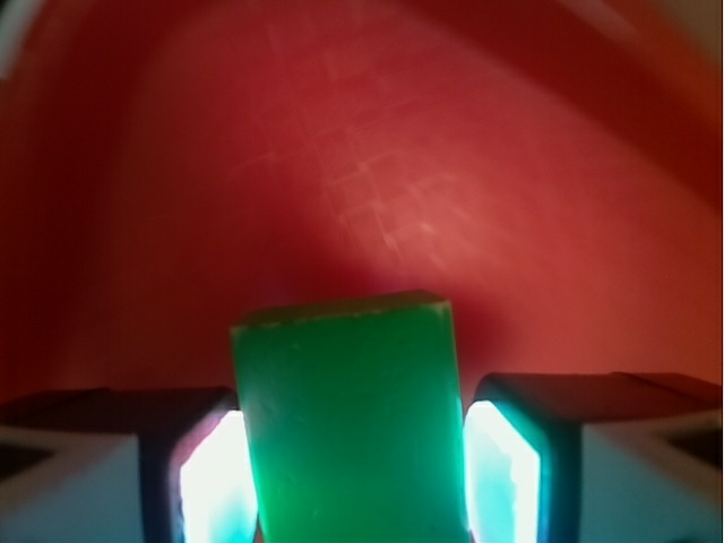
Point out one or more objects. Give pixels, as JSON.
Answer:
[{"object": "green block", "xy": [352, 419]}]

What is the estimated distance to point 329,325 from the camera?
69 mm

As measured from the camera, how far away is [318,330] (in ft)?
0.226

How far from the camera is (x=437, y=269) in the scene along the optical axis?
106 mm

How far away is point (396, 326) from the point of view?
69 mm

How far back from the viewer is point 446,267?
0.106 meters
